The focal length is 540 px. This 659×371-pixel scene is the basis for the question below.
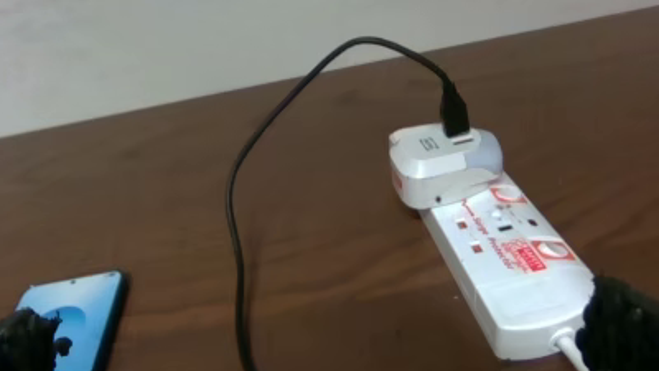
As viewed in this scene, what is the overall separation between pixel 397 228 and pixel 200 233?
146 mm

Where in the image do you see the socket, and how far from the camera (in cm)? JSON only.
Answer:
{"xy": [500, 251], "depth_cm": 31.6}

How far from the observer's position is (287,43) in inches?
23.05

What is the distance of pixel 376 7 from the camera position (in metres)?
0.579

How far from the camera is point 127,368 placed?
0.307 meters

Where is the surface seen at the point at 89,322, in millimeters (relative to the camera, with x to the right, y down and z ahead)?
(-149, 85, 329)

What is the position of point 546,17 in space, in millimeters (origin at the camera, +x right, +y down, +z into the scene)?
(249, -194, 616)

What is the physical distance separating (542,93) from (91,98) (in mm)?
475

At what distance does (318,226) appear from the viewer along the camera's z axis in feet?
1.280

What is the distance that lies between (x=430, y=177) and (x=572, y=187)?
0.111 m

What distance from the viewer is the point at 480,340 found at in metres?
0.294

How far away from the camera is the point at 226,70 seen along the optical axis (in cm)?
59.0

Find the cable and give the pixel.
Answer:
(243, 266)

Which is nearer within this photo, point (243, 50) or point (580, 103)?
point (580, 103)

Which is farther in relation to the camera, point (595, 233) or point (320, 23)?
point (320, 23)

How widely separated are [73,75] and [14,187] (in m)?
0.145

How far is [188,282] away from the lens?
358 mm

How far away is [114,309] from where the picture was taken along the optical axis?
0.341 m

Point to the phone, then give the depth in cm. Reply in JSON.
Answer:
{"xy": [81, 325], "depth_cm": 32.9}

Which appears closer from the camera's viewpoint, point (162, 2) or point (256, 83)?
point (162, 2)
